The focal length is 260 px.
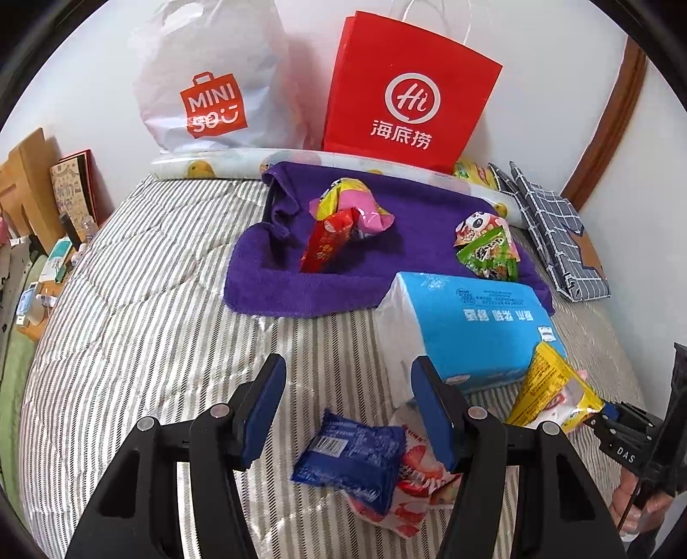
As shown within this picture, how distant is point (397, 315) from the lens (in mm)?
186

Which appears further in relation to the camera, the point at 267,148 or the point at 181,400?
the point at 267,148

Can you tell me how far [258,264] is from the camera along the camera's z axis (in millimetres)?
189

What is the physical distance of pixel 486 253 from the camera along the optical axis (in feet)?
0.913

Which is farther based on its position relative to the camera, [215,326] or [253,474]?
[215,326]

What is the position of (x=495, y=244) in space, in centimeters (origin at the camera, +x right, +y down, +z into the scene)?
(17.2, -5.7, 27.3)

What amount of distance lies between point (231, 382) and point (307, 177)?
10.56 inches

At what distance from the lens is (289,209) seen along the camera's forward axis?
280 millimetres

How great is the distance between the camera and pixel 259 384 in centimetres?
8.8

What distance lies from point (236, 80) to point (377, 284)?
0.309 m

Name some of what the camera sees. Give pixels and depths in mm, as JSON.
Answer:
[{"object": "purple towel", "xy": [326, 288], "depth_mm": 195}, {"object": "bed", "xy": [129, 323], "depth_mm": 166}, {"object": "blue packet", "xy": [350, 456], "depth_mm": 123}]

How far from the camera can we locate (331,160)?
0.328 meters

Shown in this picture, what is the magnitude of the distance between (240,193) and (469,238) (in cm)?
30.3

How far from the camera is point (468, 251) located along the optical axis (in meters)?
0.302

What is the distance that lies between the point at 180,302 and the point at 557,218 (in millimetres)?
682

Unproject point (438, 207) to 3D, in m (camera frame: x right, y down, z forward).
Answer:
(0.138, -0.131, 0.375)

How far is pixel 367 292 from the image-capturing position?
0.681 feet

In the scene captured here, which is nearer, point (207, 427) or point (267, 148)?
point (207, 427)
